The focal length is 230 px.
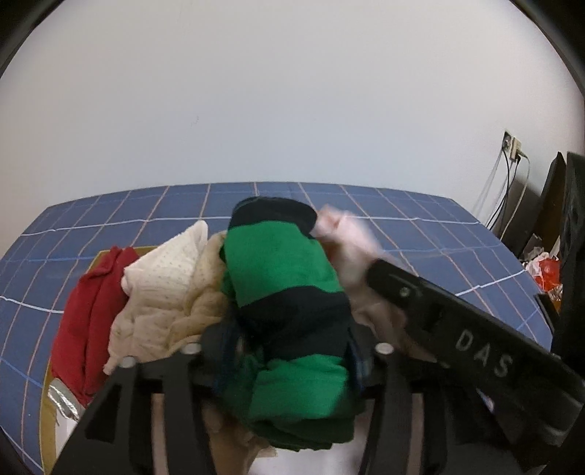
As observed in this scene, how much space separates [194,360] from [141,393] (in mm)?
27

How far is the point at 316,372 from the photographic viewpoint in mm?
75

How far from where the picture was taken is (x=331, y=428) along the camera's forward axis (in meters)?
0.07

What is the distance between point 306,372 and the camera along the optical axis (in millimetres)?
75

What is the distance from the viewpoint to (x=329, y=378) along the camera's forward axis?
0.07 m

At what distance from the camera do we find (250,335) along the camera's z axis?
0.10 m

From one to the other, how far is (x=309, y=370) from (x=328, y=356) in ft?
0.03

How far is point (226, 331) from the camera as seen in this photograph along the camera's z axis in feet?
0.29

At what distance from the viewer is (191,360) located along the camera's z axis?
7.1 cm

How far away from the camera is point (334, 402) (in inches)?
2.65

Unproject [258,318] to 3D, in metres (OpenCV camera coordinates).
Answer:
(-0.012, 0.028, 0.092)

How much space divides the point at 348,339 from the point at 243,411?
54mm

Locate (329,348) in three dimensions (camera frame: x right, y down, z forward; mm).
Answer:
(17, 39, 83)
